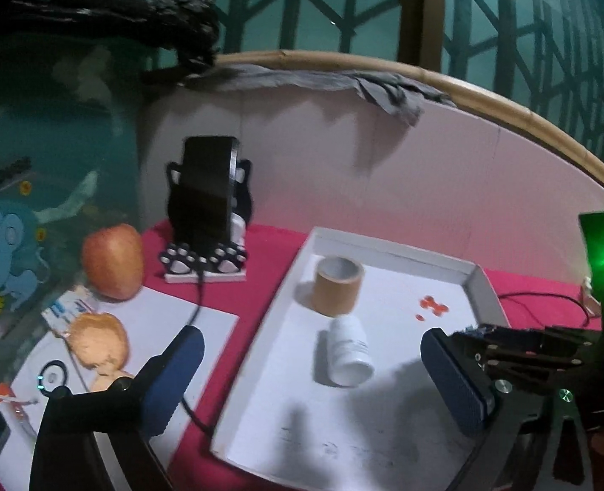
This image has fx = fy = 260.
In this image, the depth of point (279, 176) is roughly 391 mm.
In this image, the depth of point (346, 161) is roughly 366 mm.
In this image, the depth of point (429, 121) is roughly 315 mm.
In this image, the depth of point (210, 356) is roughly 216 mm.
